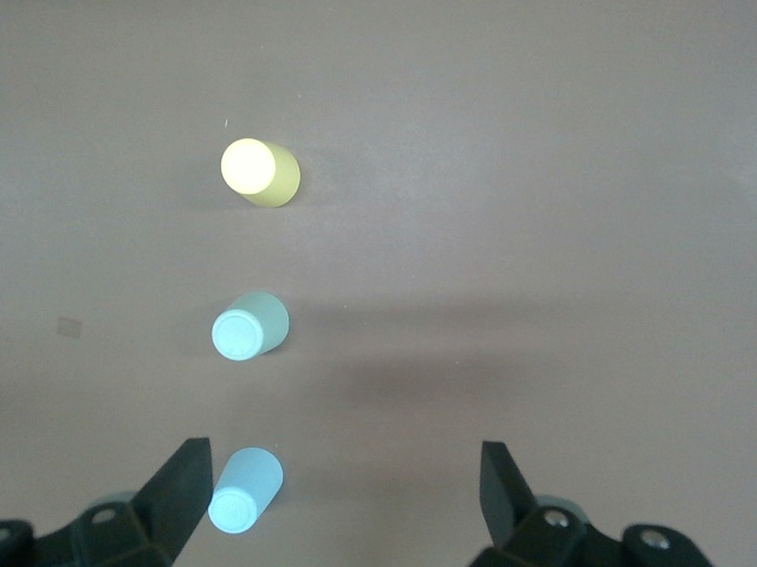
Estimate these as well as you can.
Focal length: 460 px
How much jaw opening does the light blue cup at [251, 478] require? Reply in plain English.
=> 0.064 metres, roughly.
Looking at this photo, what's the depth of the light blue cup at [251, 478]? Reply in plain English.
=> The depth is 0.537 metres.
